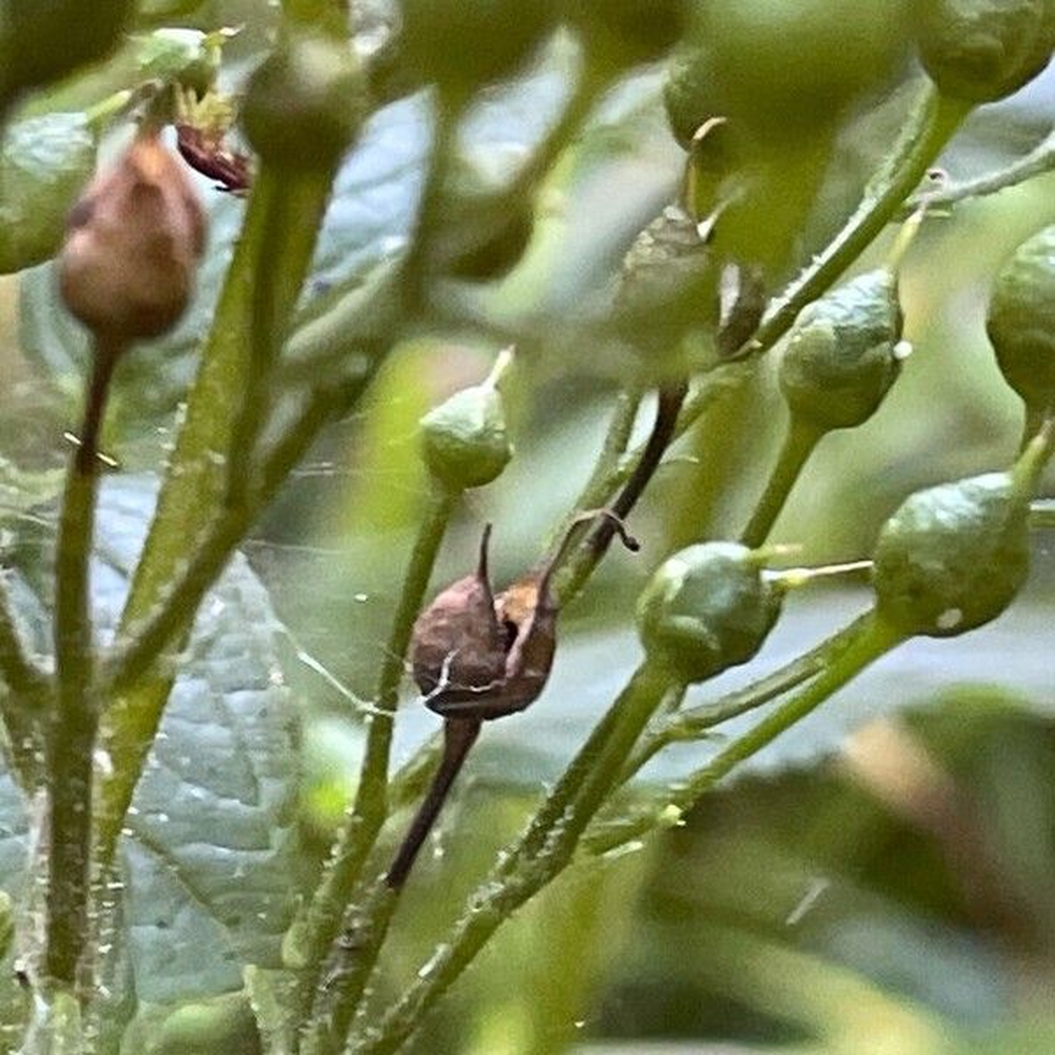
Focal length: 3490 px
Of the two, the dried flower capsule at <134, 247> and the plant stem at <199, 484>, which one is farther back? The plant stem, by depth.
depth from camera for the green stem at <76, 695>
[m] The depth is 0.130 m.
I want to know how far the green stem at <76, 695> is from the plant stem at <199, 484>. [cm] Roughly 1.8 cm in a straight line.
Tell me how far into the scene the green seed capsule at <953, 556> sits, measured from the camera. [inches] Around 5.7 in.
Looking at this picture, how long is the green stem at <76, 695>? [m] 0.024 m end to end.
